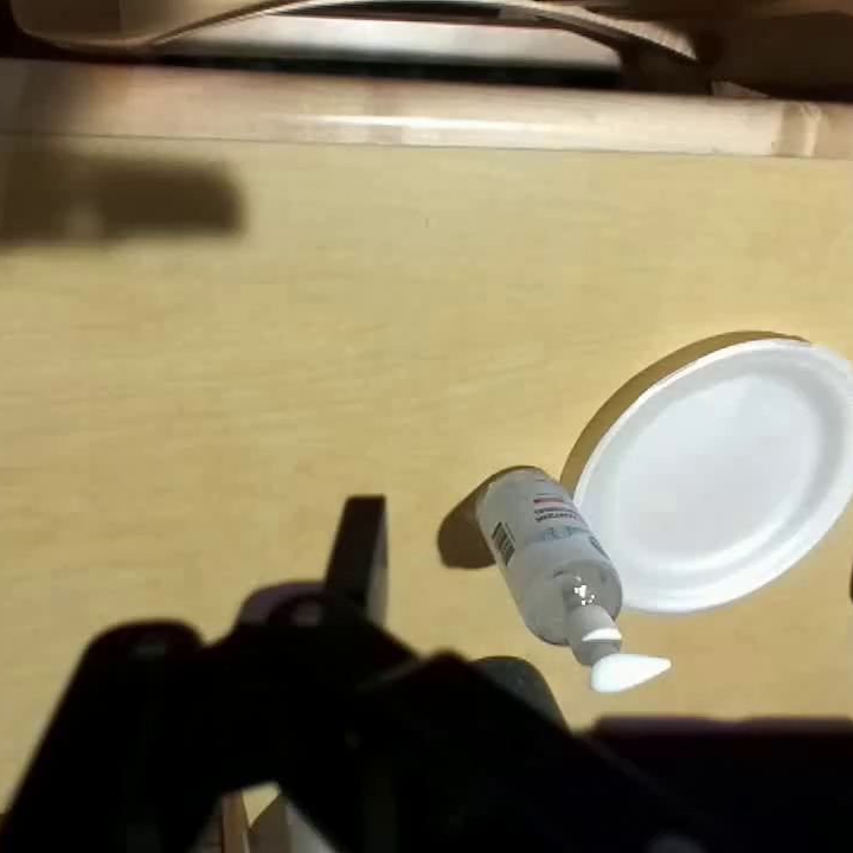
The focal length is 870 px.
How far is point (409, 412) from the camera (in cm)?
50.0
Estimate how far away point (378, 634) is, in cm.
11.3
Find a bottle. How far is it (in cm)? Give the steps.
Position in the image: (540, 540)
Edge pixels: (519, 609), (607, 558)
Span in the image = √((607 - 519)² + (609 - 558)²) = 102 px
Real span ≈ 5.5 cm
Distance = focal length · real span / span in the image = 870 · 5.5 / 102 = 46.9 cm
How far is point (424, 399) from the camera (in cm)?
49.8
